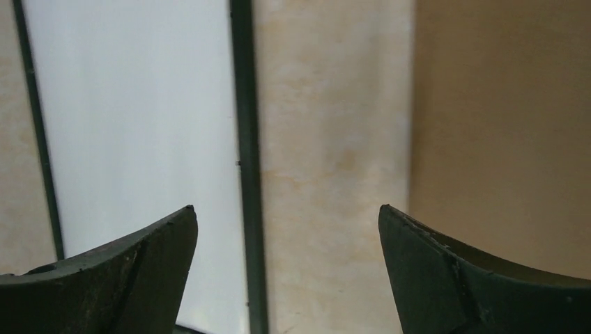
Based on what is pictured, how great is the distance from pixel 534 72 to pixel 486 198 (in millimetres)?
88

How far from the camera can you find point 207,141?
303 mm

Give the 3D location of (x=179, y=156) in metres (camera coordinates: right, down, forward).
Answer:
(-0.124, -0.013, 0.321)

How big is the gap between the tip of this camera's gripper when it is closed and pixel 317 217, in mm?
124

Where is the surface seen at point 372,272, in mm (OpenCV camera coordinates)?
(65, 88, 256)

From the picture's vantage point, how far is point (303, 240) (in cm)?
27.8

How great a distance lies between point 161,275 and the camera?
0.106 m

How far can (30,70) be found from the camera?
0.401 metres

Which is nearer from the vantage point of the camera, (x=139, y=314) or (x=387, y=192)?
(x=139, y=314)

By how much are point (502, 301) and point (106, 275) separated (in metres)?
0.091

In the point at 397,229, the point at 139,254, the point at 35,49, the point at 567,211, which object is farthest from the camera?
the point at 35,49

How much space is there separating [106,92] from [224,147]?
175 mm

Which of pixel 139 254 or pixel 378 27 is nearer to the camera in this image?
pixel 139 254

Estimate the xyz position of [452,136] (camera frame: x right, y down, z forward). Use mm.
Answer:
(112, -23, 215)

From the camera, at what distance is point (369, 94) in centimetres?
23.4

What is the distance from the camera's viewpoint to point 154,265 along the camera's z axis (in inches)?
3.95

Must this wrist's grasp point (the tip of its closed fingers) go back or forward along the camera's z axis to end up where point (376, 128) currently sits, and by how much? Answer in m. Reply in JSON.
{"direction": "forward", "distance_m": 0.087}

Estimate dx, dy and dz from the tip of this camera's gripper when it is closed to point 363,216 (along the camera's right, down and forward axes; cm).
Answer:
(6.0, 1.9, 10.3)

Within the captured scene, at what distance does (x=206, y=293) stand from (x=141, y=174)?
0.156 m

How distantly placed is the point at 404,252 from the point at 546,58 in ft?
0.558

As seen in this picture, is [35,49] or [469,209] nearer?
[469,209]

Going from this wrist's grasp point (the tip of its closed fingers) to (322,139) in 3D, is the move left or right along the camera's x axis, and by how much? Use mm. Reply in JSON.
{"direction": "right", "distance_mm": 26}

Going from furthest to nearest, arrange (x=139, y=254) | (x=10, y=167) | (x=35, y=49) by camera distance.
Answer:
(x=10, y=167)
(x=35, y=49)
(x=139, y=254)

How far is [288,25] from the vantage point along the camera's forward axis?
0.251 meters

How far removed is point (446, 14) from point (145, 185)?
1.109 feet

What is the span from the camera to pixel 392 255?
0.128m

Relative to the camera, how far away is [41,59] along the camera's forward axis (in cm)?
38.5
